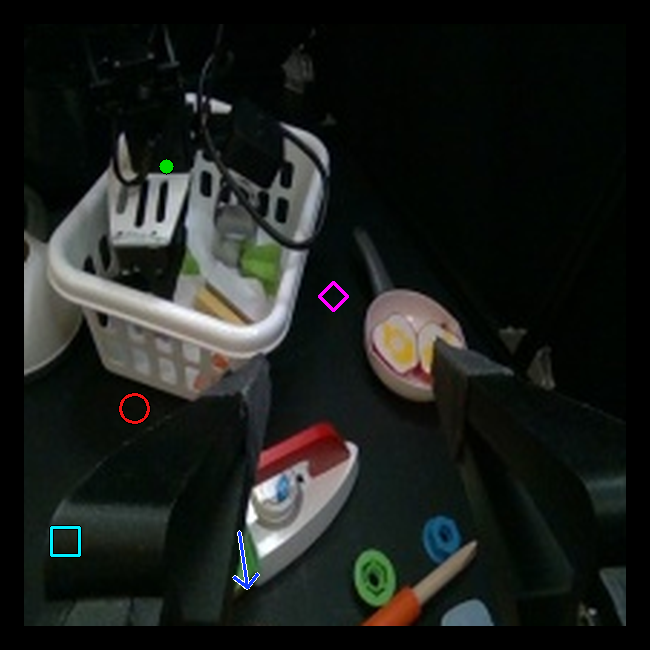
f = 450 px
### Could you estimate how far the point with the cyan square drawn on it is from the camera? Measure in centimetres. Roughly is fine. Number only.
7

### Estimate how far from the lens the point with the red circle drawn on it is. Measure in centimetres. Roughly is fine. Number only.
43

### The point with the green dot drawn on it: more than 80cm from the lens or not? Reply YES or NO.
NO

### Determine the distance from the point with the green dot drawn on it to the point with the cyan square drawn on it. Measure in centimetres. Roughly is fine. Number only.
33

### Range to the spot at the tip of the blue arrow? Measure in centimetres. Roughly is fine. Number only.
34

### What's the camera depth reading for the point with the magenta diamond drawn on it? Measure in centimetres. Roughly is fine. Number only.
56

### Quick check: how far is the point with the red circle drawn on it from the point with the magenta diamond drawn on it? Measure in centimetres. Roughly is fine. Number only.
25

